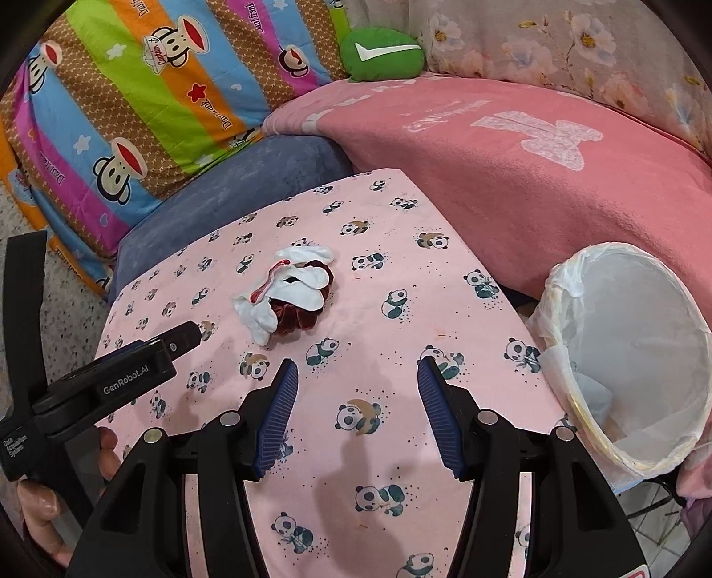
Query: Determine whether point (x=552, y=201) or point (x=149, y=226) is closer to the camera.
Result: point (x=552, y=201)
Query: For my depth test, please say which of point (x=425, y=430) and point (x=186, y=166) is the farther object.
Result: point (x=186, y=166)
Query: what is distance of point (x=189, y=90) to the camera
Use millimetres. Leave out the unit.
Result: 556
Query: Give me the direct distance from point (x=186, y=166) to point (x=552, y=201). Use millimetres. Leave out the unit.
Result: 993
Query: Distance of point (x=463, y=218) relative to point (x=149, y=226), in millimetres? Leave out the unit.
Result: 817
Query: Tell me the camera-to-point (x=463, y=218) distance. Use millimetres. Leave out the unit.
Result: 445
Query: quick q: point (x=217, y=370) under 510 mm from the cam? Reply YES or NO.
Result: YES
